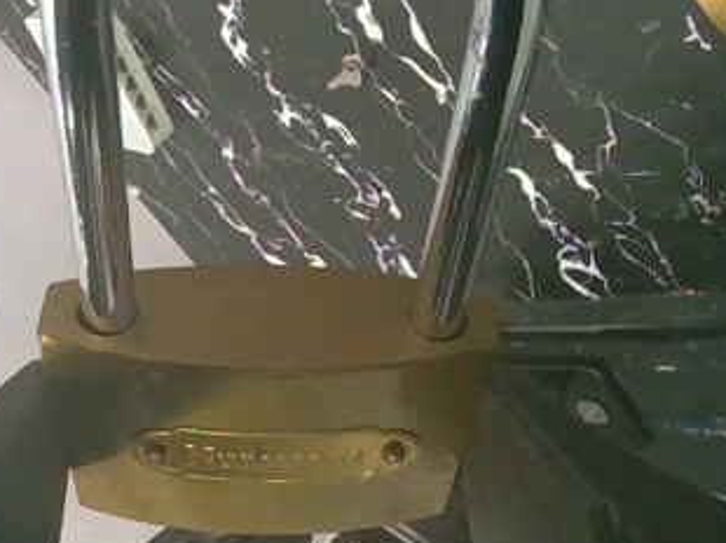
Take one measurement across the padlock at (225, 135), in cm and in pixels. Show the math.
True size ≈ 4.8 cm
Edge pixels: (62, 135), (511, 135)
Size in pixels = 511 - 62 = 449 px
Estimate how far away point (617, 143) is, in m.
0.445
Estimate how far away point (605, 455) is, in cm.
10.3
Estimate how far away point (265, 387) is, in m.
0.125
